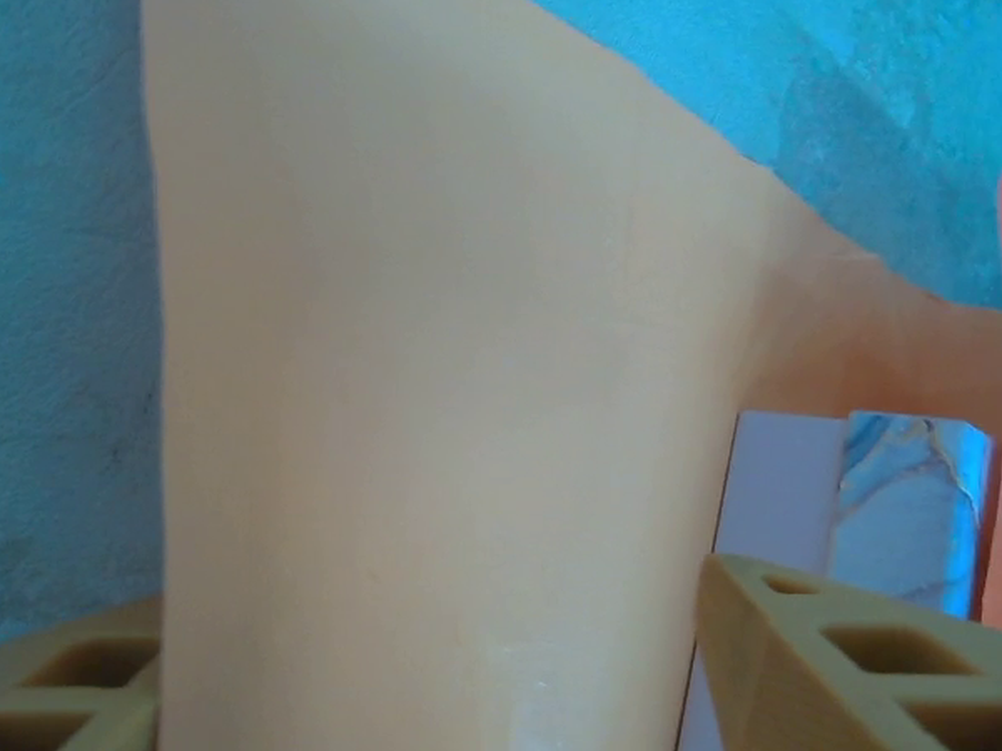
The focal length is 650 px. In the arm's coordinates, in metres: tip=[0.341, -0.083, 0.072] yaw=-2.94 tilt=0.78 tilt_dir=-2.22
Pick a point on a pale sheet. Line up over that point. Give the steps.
Pale sheet: at (440, 371)
Where the gripper would land: (330, 514)
Gap right in the image ≈ 0.026 m
Gap up in the image ≈ 0.031 m
Image right, in the arm's axes = (cos(yaw), sin(yaw)) = (cos(-2.94), sin(-2.94)) = (-0.980, -0.200)
Image up, in the arm's axes = (-sin(yaw), cos(yaw)) = (0.200, -0.980)
Move = gap right · image right + gap up · image up = 0.026 · (-0.980, -0.200) + 0.031 · (0.200, -0.980) = (-0.019, -0.036) m
Goal = tip + move = (0.341, -0.083) + (-0.019, -0.036) = (0.322, -0.119) m
Distance to move = √((-0.019)² + (-0.036)²) = 0.041 m
Already lined up (within 0.02 m)? 0.041 ≥ 0.02, so no
